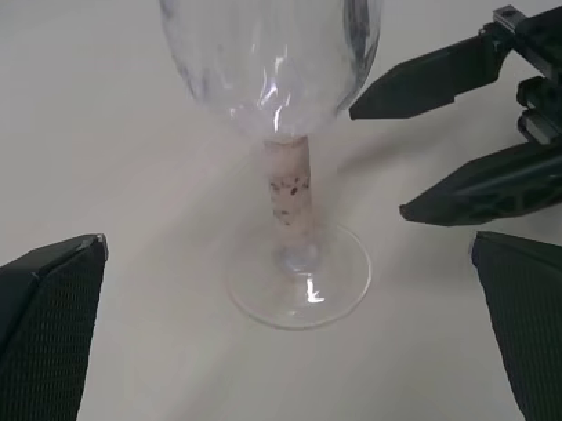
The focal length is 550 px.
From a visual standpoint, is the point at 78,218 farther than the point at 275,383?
Yes

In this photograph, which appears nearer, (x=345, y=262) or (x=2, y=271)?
(x=2, y=271)

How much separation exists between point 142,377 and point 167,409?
0.019 metres

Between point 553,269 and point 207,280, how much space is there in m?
0.193

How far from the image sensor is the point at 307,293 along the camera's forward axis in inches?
9.68

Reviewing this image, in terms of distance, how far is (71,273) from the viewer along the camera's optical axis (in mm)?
84

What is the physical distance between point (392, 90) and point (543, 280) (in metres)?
0.207

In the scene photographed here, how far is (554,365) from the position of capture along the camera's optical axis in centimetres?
8.0

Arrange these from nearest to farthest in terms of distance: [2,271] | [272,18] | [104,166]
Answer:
[2,271]
[272,18]
[104,166]

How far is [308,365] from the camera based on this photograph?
0.220 metres

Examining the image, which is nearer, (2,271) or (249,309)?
(2,271)

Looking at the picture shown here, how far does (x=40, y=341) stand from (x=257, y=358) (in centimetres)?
16.1

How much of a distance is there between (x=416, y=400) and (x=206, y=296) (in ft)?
0.328

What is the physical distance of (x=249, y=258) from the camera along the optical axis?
0.865 feet

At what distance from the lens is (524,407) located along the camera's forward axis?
3.47 inches

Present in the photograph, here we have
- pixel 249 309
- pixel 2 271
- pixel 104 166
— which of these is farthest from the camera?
pixel 104 166

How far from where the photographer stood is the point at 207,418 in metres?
0.206

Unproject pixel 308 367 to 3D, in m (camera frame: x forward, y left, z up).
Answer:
(0.219, -0.011, -0.062)

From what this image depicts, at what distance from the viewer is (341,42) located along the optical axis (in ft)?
0.557

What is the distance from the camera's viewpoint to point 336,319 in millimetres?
235

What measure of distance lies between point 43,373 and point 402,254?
20.4cm

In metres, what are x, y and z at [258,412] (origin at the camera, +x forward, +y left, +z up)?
(0.207, 0.008, -0.076)

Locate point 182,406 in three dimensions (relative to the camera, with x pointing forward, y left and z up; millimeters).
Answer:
(211, 38, -76)
